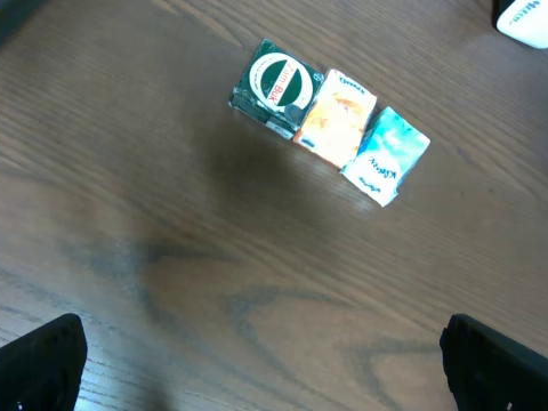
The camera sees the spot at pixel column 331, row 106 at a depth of 31.3 centimeters.
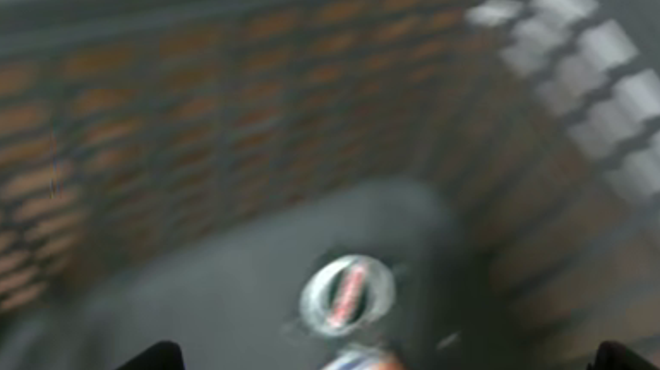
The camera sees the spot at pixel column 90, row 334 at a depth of 37.2 centimeters.
